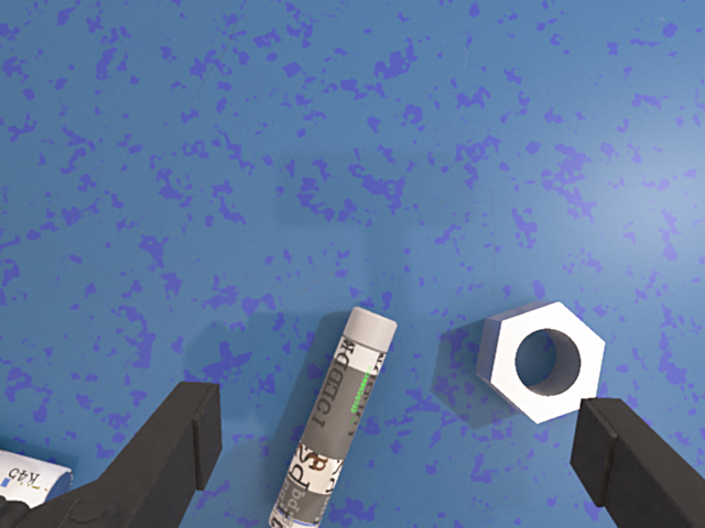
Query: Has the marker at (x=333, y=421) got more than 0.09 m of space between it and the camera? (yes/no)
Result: Yes.
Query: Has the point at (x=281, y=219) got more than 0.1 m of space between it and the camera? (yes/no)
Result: Yes.
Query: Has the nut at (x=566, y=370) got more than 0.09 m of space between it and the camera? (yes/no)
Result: Yes.
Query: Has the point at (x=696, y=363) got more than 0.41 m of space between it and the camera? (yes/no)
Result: No.
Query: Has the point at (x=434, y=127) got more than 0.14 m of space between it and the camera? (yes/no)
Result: Yes.
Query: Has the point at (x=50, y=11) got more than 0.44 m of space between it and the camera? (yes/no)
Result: No.
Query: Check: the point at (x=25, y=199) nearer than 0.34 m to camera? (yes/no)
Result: Yes.
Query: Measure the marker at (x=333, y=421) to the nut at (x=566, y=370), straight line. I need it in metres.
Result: 0.091 m.
